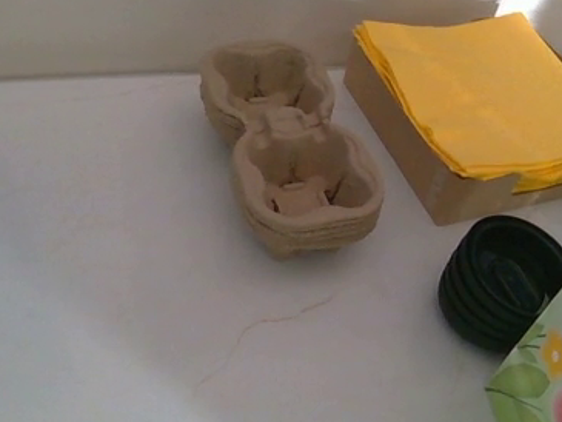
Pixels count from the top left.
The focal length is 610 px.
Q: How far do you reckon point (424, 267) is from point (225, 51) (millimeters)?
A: Looks like 248 millimeters.
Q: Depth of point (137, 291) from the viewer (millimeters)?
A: Approximately 442 millimeters.
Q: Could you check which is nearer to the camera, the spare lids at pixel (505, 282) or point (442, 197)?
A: The spare lids at pixel (505, 282) is in front.
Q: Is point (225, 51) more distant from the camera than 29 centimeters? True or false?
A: true
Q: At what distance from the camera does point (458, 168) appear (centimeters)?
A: It's roughly 48.1 centimeters from the lens.
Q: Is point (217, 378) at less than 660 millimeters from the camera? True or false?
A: true
